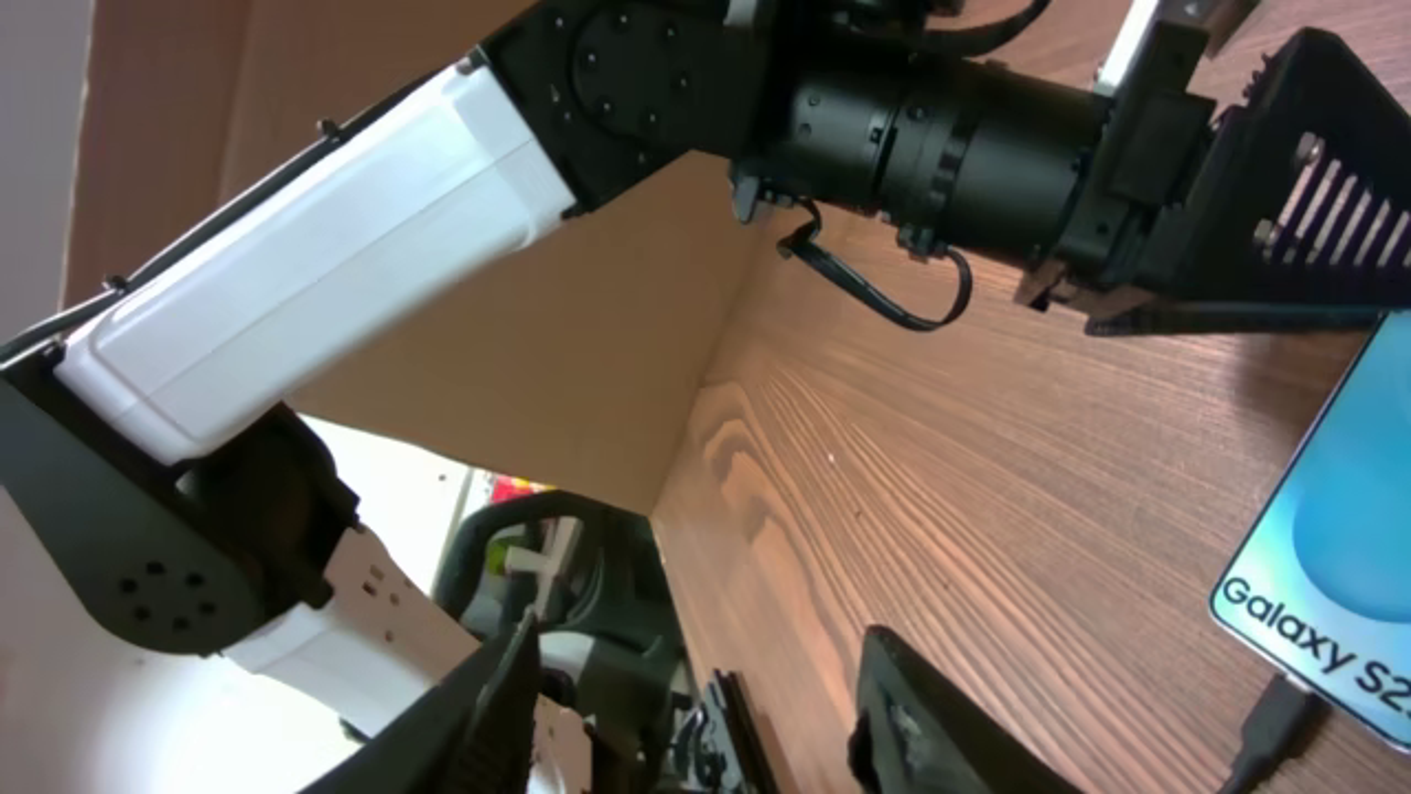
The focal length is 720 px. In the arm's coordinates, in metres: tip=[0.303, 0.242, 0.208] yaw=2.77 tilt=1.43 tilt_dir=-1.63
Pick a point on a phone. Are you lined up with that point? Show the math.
Phone: at (1310, 598)
Where the gripper would land, going straight down: right of the picture
Gap right in the picture: about -0.014 m
Gap up in the picture: about 0.069 m
Picture right, in the arm's axes = (cos(yaw), sin(yaw)) = (cos(2.77), sin(2.77)) = (-0.932, 0.363)
Picture up, in the arm's axes = (-sin(yaw), cos(yaw)) = (-0.363, -0.932)
Move = gap right * picture right + gap up * picture up = -0.014 * (-0.932, 0.363) + 0.069 * (-0.363, -0.932) = (-0.012, -0.069) m
Target = tip + move = (0.303, 0.242) + (-0.012, -0.069) = (0.291, 0.173) m
Length of the move = sqrt((-0.012)^2 + (-0.069)^2) = 0.070 m
Lined up (within 0.02 m)? 0.070 >= 0.02, so no
